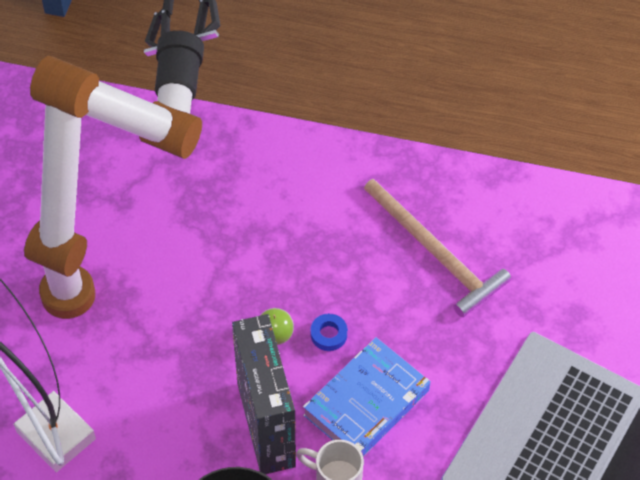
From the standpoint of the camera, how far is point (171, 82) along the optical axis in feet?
7.707

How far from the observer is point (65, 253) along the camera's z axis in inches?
92.35

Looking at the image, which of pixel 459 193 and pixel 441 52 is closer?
pixel 459 193

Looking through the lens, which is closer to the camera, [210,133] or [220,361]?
[220,361]

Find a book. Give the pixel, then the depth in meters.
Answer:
(367, 397), 2.383 meters

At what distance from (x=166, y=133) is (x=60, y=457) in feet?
1.712

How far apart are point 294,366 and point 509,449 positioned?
37.5 cm

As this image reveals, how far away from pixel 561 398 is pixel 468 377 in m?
0.154

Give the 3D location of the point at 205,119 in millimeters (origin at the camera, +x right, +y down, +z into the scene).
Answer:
(-209, -220, 2719)

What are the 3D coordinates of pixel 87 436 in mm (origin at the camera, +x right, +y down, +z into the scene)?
(-366, 310, 2345)

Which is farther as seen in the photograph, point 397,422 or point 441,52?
point 441,52

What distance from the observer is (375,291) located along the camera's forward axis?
2.527 metres

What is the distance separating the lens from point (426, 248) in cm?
256.0

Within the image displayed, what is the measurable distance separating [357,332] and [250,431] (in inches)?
10.23

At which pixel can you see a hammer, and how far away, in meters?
[441,253], 2.540 meters

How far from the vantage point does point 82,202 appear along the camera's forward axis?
2.620 meters

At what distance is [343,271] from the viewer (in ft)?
8.359

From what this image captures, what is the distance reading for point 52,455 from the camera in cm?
223.1

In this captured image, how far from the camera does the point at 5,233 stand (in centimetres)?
258.4
